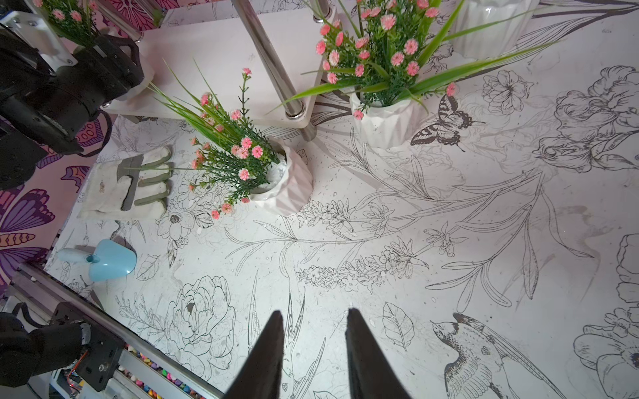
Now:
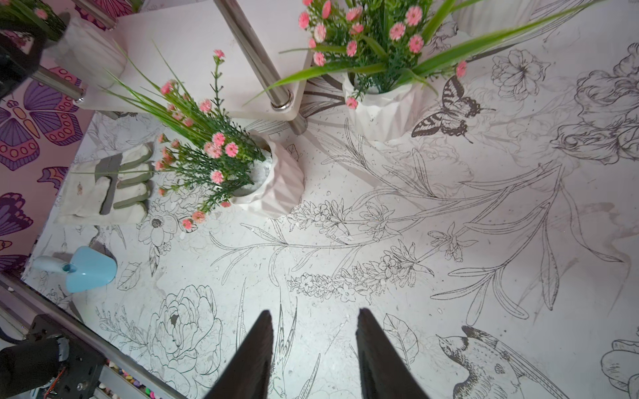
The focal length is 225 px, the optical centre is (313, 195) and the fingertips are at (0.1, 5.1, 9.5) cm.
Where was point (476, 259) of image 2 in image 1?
[466, 254]
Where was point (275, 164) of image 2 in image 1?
[289, 166]
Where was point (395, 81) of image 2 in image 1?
[396, 97]
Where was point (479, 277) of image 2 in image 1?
[469, 270]
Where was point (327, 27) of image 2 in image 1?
[340, 52]
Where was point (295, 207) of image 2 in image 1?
[304, 206]
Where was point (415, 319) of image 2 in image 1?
[411, 307]
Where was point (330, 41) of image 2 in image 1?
[341, 63]
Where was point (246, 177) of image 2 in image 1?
[263, 177]
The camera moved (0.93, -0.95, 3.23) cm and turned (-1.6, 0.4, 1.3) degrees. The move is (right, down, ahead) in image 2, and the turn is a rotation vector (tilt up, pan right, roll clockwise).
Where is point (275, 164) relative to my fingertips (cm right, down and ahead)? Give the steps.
In image 1: (289, 166)
Lens distortion: small
With the camera's turn undone = (289, 166) rotated by (1.6, -0.4, -1.3) degrees = (287, 160)
Disparity in x = 287 − 275 = 12 px
Pixels from centre = 287 − 313 = -26 px
Depth = (focal length × move right − pixels from centre × move ahead) / disparity = (225 × 0.93 − (-26) × 3.23) / 12 = (209.25 − (-83.98)) / 12 = 293.23 / 12 = 24.4 cm
Right of the camera ≈ -4.2 cm
Down from the camera ≈ -3.2 cm
Offset = (right, down, depth) − fingertips = (-4.2, -3.2, 24.4) − (0.1, 5.1, 9.5) = (-4.3, -8.3, 14.9) cm
Between the fingers? no
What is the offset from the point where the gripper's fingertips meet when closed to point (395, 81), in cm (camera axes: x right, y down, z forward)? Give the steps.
In image 1: (396, 97)
Lens distortion: small
With the camera's turn undone = (396, 97) rotated by (1.6, -0.4, -1.3) degrees = (393, 88)
Disparity in y = 88 − 81 = 7 px, too small to triangulate
Depth by eye ≈ 20.7 cm
Right of the camera ≈ 7.5 cm
Down from the camera ≈ -9.8 cm
Offset = (right, down, depth) − fingertips = (7.5, -9.8, 20.7) − (0.1, 5.1, 9.5) = (7.4, -14.9, 11.2) cm
Between the fingers? no
